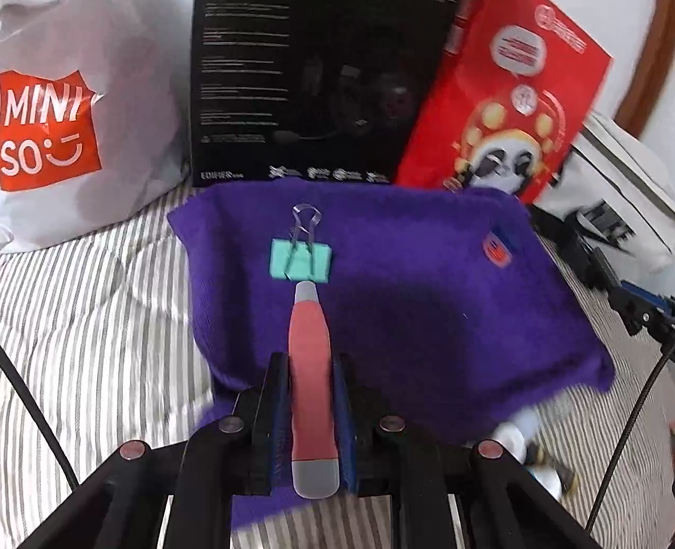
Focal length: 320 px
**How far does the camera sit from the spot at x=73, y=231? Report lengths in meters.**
0.198 m, roughly.

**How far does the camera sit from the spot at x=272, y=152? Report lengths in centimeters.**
Somewhere near 27.1 cm.

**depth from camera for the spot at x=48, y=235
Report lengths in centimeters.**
The depth is 18.4 cm.

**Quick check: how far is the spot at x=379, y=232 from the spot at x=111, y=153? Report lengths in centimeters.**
Straight line: 22.8 cm.

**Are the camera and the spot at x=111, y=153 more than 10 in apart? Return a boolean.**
False

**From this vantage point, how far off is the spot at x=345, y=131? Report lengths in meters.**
Estimated at 0.273 m.

